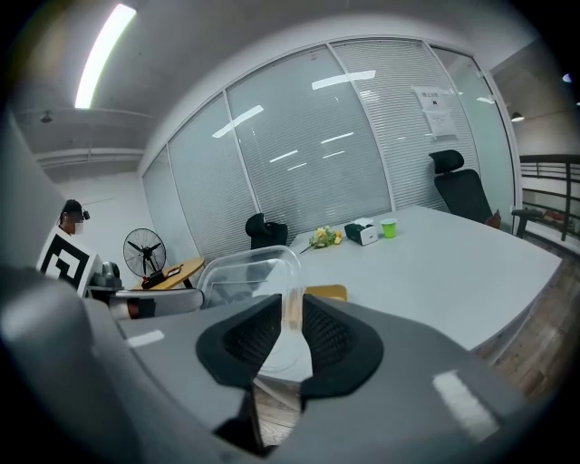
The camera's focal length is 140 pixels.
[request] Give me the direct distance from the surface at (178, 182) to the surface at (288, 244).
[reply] About 1594 mm
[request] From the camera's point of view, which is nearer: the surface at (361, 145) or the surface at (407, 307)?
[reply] The surface at (407, 307)
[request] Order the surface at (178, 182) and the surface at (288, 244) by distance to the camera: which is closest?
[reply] The surface at (288, 244)
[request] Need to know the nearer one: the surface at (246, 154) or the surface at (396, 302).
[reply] The surface at (396, 302)
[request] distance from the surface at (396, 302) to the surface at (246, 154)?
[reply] About 1349 mm
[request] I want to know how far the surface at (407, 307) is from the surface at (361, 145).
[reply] About 1043 mm
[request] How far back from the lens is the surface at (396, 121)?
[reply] About 718 mm
